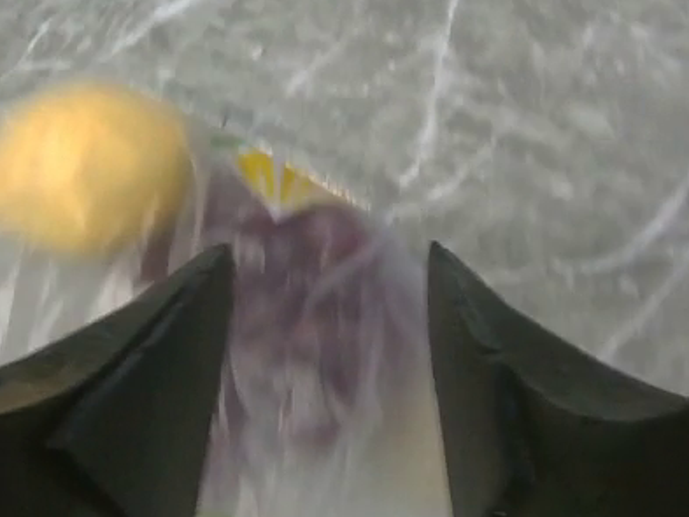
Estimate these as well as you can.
Q1. Could you work out how far sideways the hand needs to shift to line up with the large yellow fruit at column 85, row 169? In mm, please. Roughly is fine. Count right as positive.
A1. -98

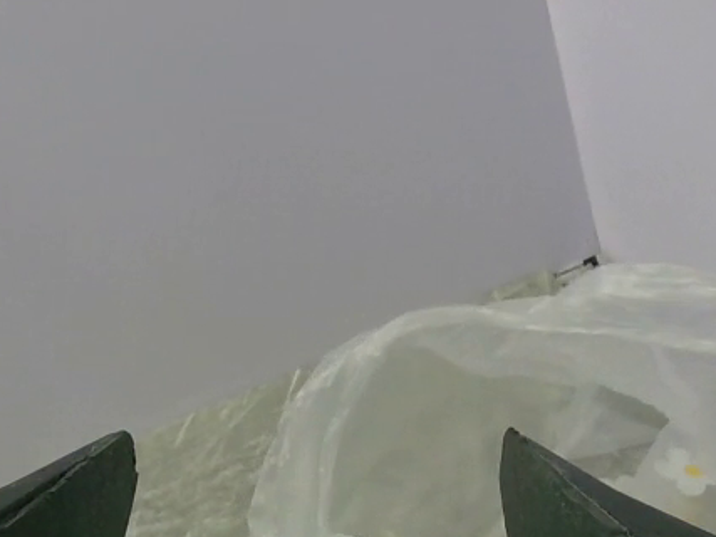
Q2. Could you work out how far sideways the hand needs to shift to line up with the bag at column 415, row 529? In mm, please. Roughly is fine. Count right as positive.
A2. +70

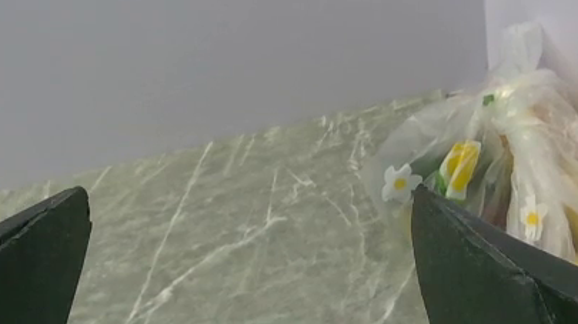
Q3. Could you work out how far sideways the hand needs to shift to line up with the bag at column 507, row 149? In mm, please. Roughly is fine. Use signs: + is right.
A3. +196

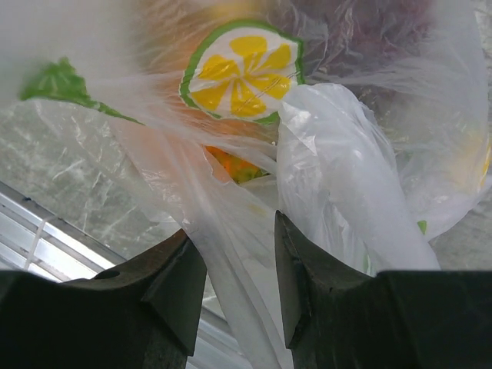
Q4. Could you work out how far sideways the hand needs to shift to line up with the bag at column 236, row 53? In mm, please. Roughly is fine. Count right as positive.
A4. -2

